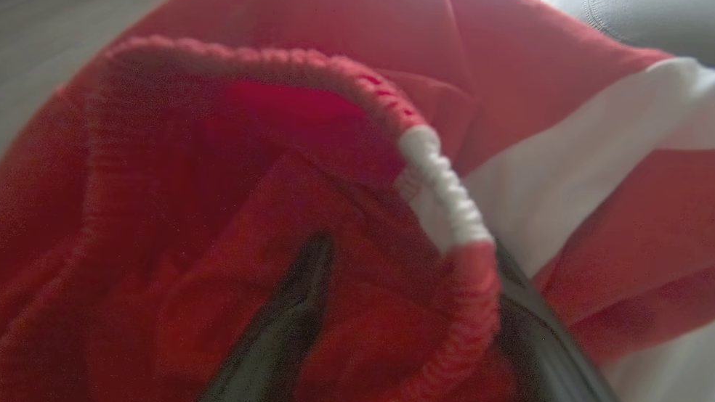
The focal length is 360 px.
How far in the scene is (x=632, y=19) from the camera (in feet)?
1.150

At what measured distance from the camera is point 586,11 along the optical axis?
38.2 centimetres

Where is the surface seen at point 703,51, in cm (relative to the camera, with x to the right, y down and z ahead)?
(36.0, -15.8, 32.0)

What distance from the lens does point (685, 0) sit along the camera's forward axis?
0.337m

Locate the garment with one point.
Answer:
(227, 152)

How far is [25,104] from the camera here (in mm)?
951

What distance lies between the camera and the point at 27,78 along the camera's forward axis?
1.033 metres

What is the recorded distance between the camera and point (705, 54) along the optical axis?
32.0 centimetres

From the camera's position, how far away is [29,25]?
1.243m

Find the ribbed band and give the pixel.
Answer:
[445,188]

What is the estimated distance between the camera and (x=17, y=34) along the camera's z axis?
120.5 centimetres
